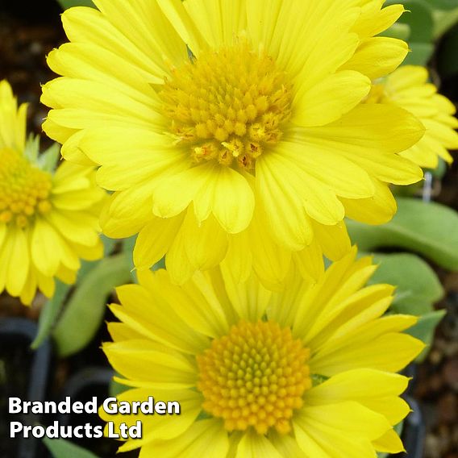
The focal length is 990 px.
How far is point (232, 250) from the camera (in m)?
0.19
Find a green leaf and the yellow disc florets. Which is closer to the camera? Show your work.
Green leaf: at (89, 304), depth ≈ 29.2 cm
Yellow disc florets: at (228, 105), depth ≈ 20.6 cm
Depths: 20.6 < 29.2
Answer: yellow disc florets
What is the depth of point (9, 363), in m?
0.31
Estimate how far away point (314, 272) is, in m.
0.19
